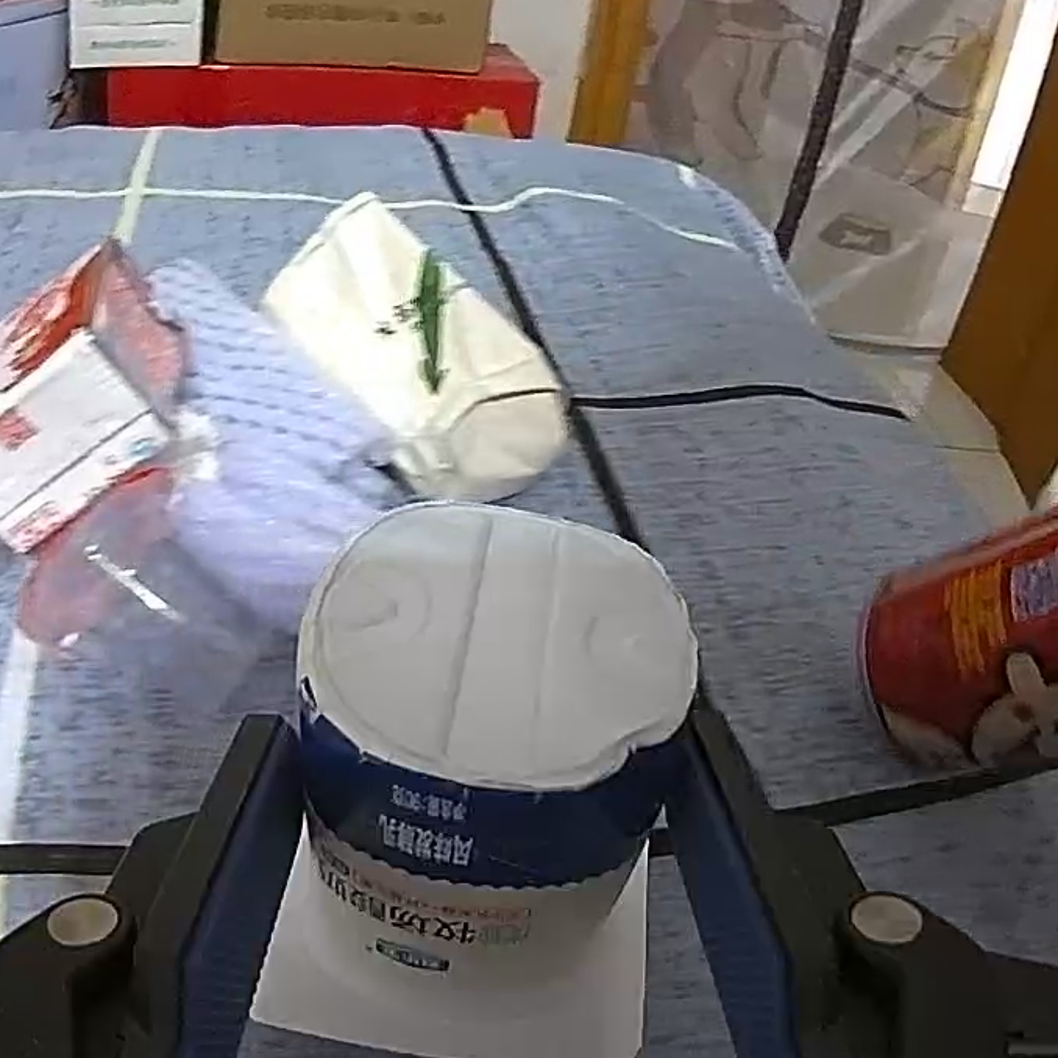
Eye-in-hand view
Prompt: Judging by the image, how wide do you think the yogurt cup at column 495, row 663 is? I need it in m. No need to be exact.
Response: 0.04 m

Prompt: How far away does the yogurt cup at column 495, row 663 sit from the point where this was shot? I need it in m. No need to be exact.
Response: 0.11 m

